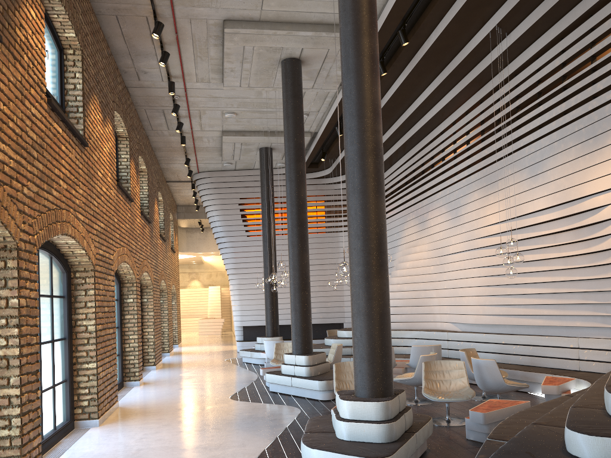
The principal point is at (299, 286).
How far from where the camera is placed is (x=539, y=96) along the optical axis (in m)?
8.02

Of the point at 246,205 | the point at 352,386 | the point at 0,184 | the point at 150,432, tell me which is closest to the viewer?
the point at 0,184

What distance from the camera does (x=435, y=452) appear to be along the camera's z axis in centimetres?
553

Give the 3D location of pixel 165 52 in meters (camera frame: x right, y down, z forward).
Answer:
(-2.29, -3.99, 9.00)

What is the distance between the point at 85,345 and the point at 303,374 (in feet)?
11.6

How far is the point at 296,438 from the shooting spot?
6305 millimetres

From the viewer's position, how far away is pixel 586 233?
723 cm

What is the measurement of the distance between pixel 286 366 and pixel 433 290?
4.24 metres

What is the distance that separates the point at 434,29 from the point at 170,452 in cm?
749

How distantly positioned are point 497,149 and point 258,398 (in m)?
5.99

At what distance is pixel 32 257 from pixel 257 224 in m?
13.0

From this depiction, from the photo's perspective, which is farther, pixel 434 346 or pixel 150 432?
pixel 434 346

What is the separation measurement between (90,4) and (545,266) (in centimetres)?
800

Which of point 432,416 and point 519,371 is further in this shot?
point 519,371

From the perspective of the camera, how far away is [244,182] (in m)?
17.6

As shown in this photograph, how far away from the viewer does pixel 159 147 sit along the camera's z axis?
14.8 m

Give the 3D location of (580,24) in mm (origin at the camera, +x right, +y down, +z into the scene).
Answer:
(3805, -3532, 7112)

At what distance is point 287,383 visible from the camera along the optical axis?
9186 mm

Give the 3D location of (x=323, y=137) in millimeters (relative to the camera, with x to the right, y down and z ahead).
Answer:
(624, -3908, 13843)

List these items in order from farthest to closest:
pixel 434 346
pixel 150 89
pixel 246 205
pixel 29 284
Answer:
pixel 246 205, pixel 150 89, pixel 434 346, pixel 29 284

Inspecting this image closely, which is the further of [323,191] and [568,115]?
[323,191]

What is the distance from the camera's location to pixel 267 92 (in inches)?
442

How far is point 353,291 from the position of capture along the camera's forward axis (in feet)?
16.4
